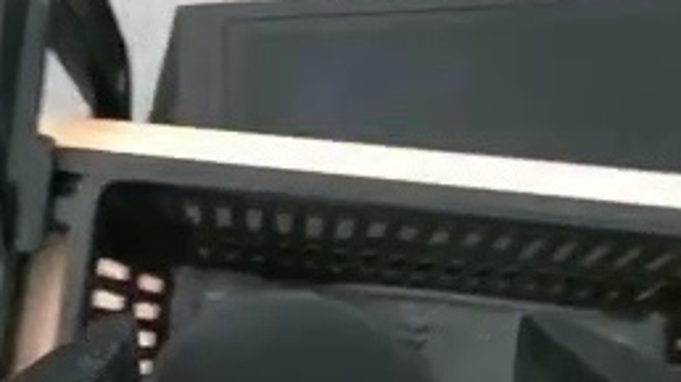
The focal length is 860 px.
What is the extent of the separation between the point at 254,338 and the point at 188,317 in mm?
74

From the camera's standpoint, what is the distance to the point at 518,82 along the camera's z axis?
0.60 metres

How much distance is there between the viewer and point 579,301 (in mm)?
226

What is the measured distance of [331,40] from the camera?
0.61 meters

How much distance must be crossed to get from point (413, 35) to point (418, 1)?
0.094 feet

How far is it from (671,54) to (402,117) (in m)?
0.19

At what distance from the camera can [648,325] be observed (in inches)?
8.91

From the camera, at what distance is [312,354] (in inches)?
5.93

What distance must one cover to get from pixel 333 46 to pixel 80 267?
450 mm

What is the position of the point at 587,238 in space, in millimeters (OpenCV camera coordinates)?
(52, 10, 188)

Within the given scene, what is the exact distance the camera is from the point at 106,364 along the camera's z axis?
87mm

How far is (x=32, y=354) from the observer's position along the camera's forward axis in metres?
0.21

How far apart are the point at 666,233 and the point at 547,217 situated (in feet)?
0.08

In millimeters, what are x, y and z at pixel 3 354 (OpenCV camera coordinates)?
(-85, 41, 207)

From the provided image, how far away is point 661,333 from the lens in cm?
22.5

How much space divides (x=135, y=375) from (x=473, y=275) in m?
0.13

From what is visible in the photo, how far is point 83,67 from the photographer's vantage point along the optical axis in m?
0.26

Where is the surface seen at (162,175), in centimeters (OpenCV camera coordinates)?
(-3.9, -0.3, 18.1)
